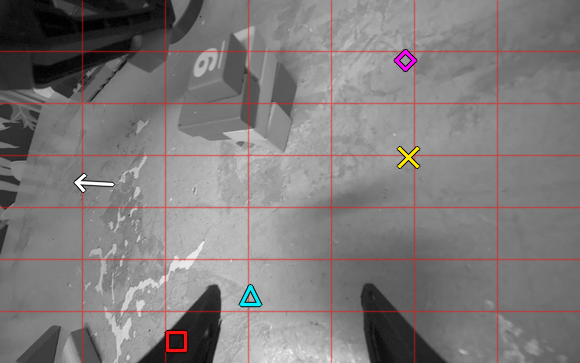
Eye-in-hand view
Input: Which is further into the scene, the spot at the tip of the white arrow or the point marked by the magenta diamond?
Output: the spot at the tip of the white arrow
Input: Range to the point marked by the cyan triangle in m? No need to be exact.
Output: about 0.16 m
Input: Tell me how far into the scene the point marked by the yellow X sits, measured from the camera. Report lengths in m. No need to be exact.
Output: about 0.13 m
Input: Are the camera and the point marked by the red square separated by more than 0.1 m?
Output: no
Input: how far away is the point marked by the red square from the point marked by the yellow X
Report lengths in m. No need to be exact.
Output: about 0.14 m
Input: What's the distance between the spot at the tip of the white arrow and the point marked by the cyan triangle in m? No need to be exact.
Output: about 0.42 m
